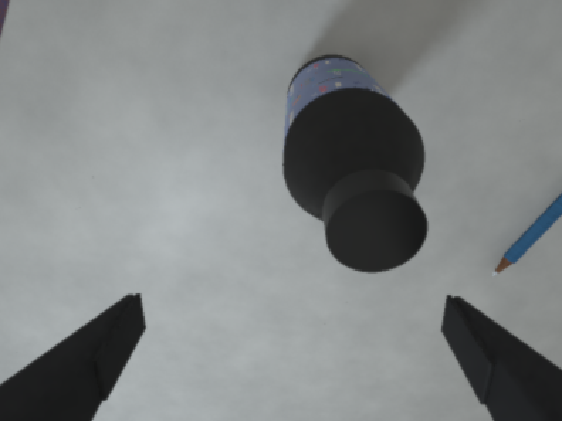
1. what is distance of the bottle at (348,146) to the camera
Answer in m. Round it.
0.12
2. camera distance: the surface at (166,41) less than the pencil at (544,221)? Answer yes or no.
yes
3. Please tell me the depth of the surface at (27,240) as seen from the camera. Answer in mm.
306
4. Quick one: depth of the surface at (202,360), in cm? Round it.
38
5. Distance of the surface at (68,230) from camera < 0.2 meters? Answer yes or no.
no
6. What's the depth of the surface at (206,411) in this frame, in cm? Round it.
43
